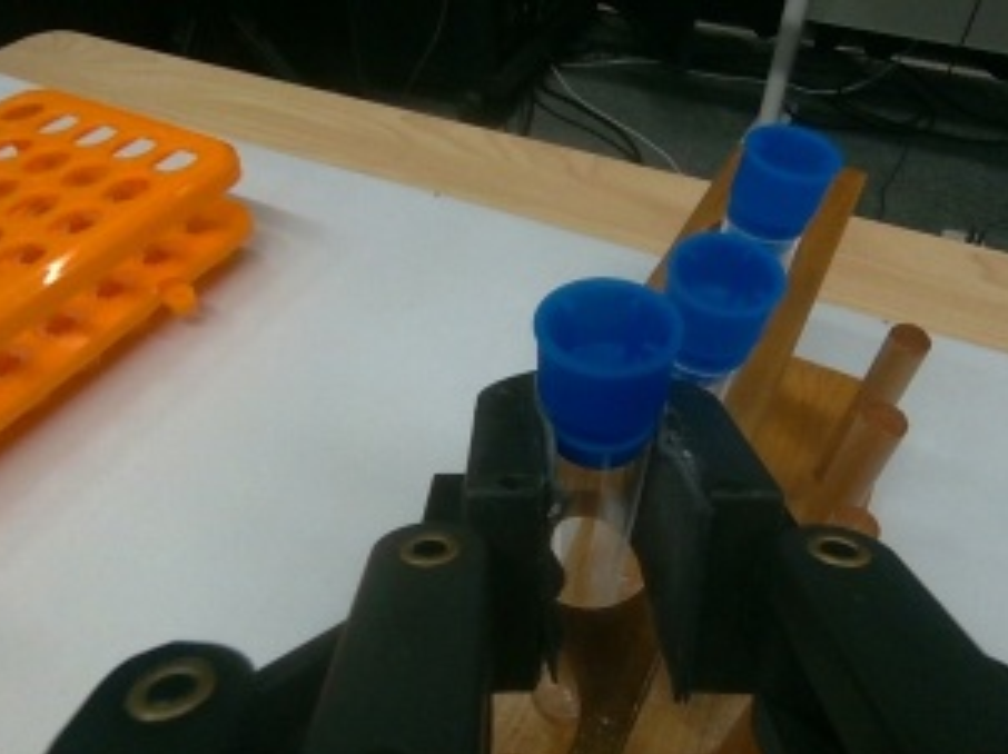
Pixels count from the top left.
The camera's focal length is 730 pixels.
Would cropping away the right half of this picture keep the part of the orange rack at <11, 238> in view?
Answer:
Yes
Sliding the camera sideways to get the orange rack at <11, 238> out of the shot quickest, which way should it move, right or left?
Answer:
Right
